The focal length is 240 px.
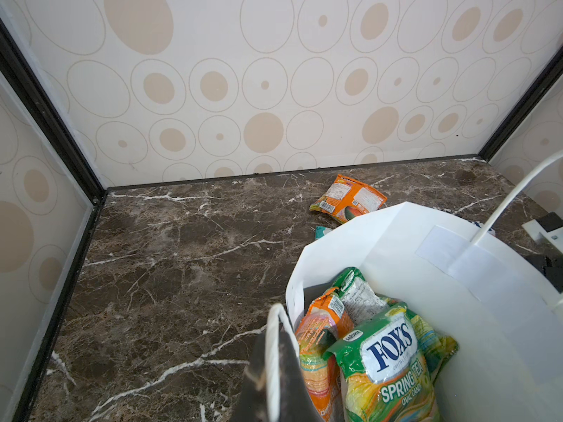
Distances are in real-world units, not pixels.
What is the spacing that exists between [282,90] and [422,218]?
0.43 m

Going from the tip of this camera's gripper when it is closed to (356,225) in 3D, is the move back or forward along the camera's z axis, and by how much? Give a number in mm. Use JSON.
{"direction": "forward", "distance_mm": 146}

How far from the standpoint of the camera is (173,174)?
62.3 centimetres

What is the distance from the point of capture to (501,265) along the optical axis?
0.20m

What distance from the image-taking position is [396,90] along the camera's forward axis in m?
0.61

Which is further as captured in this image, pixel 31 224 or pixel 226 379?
pixel 31 224

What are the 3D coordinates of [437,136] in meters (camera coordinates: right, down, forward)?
(0.483, -0.217, 0.750)

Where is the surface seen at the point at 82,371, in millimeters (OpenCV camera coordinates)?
(-293, 221, 335)

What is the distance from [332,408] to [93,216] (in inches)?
24.63

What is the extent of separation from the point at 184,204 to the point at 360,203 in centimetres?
42.0

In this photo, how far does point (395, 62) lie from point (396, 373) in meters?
0.60

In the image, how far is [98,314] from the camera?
0.39 m

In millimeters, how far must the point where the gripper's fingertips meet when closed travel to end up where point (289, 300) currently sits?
104

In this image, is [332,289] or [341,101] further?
[341,101]

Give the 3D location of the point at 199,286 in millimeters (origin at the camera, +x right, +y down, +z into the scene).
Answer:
(-153, 132, 434)

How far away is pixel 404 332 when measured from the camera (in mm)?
257

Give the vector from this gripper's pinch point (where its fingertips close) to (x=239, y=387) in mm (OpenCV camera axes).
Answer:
(-58, 190, 248)

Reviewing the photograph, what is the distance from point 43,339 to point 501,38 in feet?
3.68

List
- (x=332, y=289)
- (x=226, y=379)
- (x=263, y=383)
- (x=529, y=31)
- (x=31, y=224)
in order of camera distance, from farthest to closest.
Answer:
1. (x=529, y=31)
2. (x=31, y=224)
3. (x=226, y=379)
4. (x=332, y=289)
5. (x=263, y=383)

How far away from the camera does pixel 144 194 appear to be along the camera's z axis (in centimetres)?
56.8

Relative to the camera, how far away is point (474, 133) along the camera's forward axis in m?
0.78

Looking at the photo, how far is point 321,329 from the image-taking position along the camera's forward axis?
9.16 inches

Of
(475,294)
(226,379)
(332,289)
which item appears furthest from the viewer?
(226,379)

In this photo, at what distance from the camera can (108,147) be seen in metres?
0.53

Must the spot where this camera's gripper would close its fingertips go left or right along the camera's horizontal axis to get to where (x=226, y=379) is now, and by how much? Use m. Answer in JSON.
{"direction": "left", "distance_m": 0.077}

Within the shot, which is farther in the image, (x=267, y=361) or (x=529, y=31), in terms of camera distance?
(x=529, y=31)

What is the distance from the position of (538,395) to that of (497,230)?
530mm
